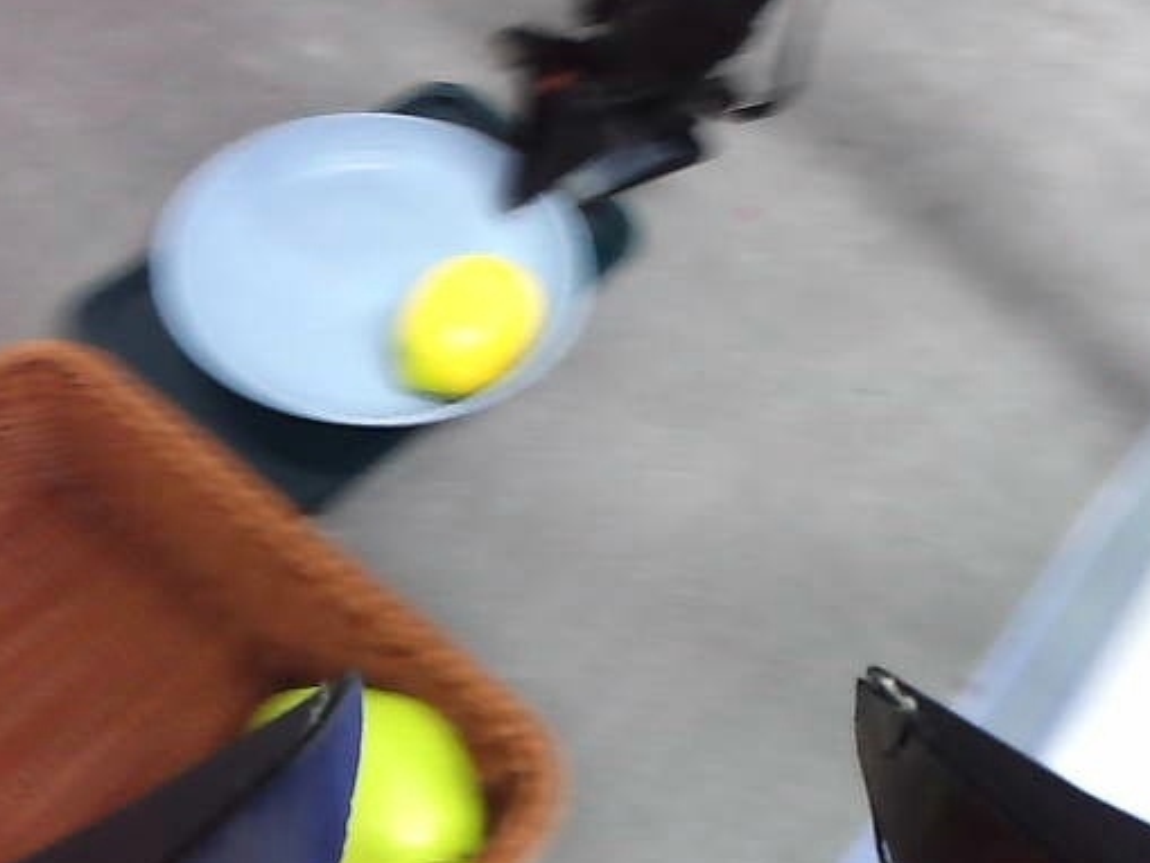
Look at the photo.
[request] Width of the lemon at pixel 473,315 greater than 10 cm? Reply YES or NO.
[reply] NO
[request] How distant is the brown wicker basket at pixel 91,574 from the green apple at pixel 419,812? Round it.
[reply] 20 cm
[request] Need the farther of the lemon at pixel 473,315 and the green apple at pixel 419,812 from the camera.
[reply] the lemon
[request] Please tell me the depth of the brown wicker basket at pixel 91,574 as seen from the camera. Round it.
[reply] 44 cm
